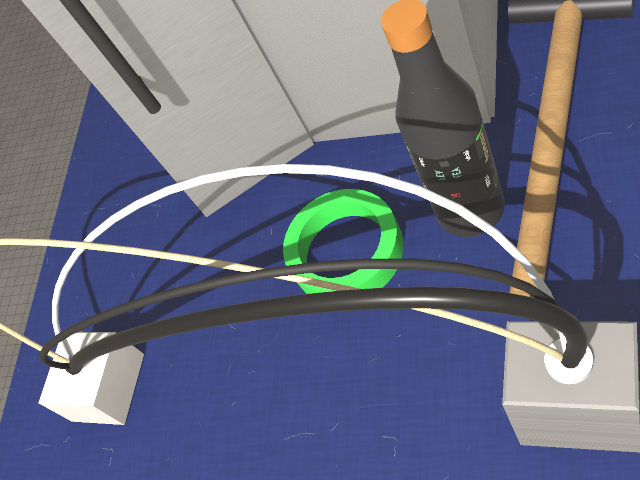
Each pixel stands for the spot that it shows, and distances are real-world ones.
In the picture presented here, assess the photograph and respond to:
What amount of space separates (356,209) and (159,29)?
0.23 m

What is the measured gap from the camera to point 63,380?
69.4cm

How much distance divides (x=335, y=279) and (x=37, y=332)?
316 mm

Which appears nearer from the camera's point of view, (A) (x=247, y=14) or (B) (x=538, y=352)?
(B) (x=538, y=352)

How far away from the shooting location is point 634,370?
502mm

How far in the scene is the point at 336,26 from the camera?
66.4cm

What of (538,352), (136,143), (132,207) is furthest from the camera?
(136,143)

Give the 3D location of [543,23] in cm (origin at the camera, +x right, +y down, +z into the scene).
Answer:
(21.4, -20.7, 78.4)

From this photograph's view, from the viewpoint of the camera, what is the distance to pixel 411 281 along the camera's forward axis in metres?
0.69

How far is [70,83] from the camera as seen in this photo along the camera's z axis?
2196 mm

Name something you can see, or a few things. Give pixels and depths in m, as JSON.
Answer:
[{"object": "hammer", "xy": [552, 115], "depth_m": 0.697}]

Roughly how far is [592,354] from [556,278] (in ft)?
0.46

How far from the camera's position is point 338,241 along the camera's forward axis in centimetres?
73.7

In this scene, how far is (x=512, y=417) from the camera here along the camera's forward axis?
540mm

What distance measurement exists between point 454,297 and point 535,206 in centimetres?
27.5

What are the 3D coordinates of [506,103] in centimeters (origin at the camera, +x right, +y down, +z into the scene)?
(17.1, -12.5, 75.1)

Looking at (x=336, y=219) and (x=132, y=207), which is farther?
(x=336, y=219)

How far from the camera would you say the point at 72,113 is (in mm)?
2130
